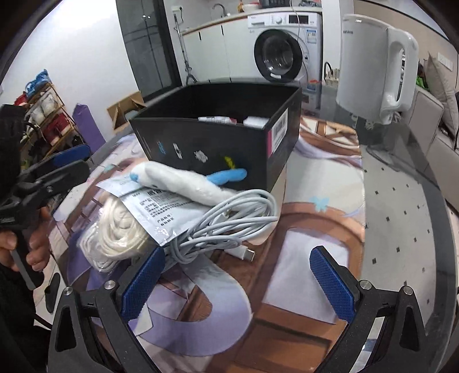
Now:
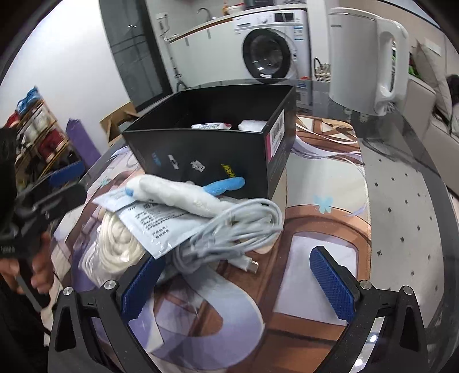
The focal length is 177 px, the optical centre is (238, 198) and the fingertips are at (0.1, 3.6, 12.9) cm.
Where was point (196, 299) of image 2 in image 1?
[188, 285]
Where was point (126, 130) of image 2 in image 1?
[134, 118]
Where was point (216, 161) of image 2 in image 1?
[219, 153]
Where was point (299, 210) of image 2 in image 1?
[296, 206]
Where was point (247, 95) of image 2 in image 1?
[253, 93]
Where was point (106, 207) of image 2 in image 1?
[110, 192]
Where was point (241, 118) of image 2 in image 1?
[247, 114]
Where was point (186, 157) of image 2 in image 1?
[189, 147]
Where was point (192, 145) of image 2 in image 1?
[196, 136]
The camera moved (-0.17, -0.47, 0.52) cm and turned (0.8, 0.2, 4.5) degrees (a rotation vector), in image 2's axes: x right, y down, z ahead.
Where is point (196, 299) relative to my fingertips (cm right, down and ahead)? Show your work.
In image 1: (188, 285)
Lens distortion: too large to triangulate
Depth by eye ≈ 11.4 cm
Right of the camera ≈ -3.1 cm
Down from the camera ≈ 7.5 cm
From the fingertips = (right, down, depth) − fingertips = (-3.1, 7.5, 11.4) − (0.1, 3.6, 12.9) = (-3.2, 3.9, -1.5) cm
Between the fingers? no
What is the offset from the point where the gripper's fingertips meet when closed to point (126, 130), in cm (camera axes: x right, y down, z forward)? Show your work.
In image 1: (134, 118)
Lens distortion: too large to triangulate
Depth by eye ≈ 17.0 cm
Right of the camera ≈ -13.4 cm
Down from the camera ≈ -8.2 cm
From the fingertips = (right, down, depth) − fingertips = (-13.4, -8.2, 17.0) − (0.1, 3.6, 12.9) = (-13.5, -11.8, 4.1) cm
Between the fingers? no
